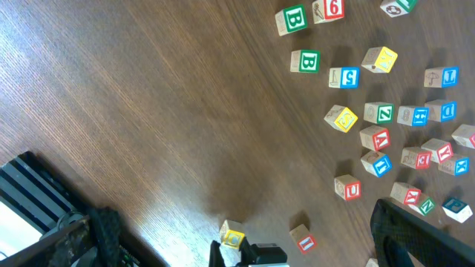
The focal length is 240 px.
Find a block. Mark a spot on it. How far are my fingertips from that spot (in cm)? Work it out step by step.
Where the fingertips would meet: pixel (235, 219), depth: about 9.5 cm
Block: pixel (340, 118), depth: about 37.0 cm
Ahead = object depth - fingertip depth = 37.0 - 9.5 = 27.5 cm
Right of the fingertips: about 15.8 cm
Down from the fingertips: about -5.8 cm
Straight-line distance = sqrt(ahead^2 + right^2 + down^2) = sqrt(27.5^2 + 15.8^2 + (-5.8)^2) = 32.2 cm
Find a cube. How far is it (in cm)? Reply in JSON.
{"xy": [380, 58], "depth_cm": 36.0}
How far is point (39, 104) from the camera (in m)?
0.308
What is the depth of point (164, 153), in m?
0.356
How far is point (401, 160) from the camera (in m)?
0.451
